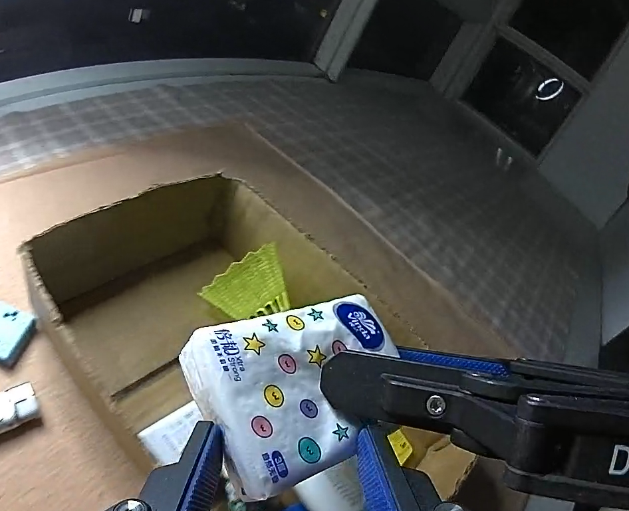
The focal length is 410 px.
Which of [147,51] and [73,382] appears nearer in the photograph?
[73,382]

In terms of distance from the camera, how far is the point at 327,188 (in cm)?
47.2

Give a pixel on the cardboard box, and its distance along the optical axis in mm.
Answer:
(129, 244), 262 mm

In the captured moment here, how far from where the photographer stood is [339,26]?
0.800 m

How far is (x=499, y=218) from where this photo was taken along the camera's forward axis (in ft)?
2.199

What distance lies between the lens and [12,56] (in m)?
0.378

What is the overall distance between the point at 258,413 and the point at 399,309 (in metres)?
0.284

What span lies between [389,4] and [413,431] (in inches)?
38.18

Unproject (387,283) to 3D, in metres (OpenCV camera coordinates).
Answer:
(0.070, 0.026, 0.388)

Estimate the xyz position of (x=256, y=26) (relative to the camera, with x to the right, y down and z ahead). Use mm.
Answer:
(-97, -429, 668)

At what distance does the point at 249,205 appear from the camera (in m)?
0.293

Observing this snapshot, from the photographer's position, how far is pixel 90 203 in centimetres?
31.6

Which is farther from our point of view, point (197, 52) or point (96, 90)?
point (197, 52)

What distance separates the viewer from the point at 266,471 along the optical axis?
0.090 metres

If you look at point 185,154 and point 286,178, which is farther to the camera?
point 286,178

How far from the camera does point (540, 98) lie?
122.2cm

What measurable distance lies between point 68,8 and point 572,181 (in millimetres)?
1450

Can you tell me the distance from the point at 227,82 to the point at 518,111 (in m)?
1.125
